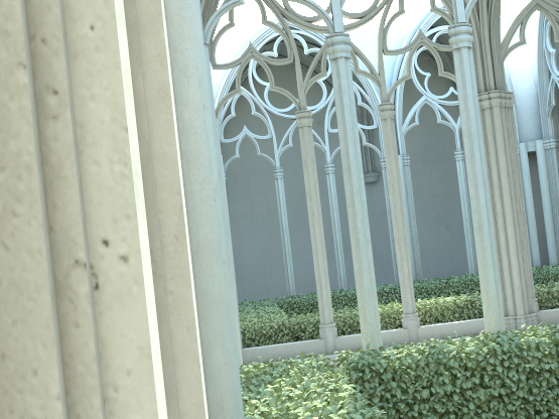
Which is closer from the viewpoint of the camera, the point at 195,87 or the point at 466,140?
the point at 195,87

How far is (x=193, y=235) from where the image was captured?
417 cm

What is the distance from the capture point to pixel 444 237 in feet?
86.7

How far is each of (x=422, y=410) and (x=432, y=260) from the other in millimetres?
18875

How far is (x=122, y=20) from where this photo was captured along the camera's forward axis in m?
0.48

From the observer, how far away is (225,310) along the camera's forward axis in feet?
13.8

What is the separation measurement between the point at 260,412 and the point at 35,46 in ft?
18.3

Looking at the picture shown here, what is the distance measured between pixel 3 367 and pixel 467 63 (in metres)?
9.02

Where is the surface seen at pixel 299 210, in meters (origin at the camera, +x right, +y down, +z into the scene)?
(0.60, 0.02, 26.26)

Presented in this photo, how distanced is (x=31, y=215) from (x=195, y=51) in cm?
394

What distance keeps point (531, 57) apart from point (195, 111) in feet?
67.2

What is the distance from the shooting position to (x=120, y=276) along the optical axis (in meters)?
0.44

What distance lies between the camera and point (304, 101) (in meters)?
13.7

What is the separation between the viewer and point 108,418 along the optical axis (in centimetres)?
44

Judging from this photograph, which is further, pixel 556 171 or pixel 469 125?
pixel 556 171

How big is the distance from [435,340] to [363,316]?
0.82 m

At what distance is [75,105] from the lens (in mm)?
442

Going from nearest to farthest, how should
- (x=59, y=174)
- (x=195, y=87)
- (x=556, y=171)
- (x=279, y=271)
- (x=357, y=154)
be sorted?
(x=59, y=174) → (x=195, y=87) → (x=357, y=154) → (x=556, y=171) → (x=279, y=271)

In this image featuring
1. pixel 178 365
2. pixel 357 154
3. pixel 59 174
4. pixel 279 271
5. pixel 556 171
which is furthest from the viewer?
pixel 279 271

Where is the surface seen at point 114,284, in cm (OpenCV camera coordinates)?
(-8, 4, 44)

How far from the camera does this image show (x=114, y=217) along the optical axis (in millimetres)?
444

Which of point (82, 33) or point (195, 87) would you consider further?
point (195, 87)

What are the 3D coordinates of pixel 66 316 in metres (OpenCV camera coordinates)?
(-0.10, 0.05, 0.42)
